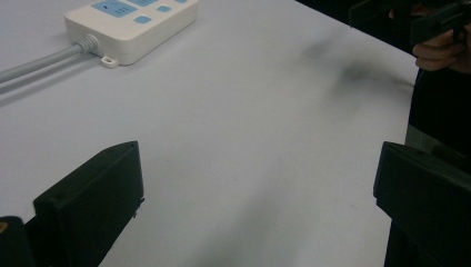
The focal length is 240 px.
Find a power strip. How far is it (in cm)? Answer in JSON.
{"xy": [131, 26], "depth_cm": 24.0}
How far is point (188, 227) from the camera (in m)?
0.152
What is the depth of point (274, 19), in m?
0.428
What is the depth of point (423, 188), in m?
0.066
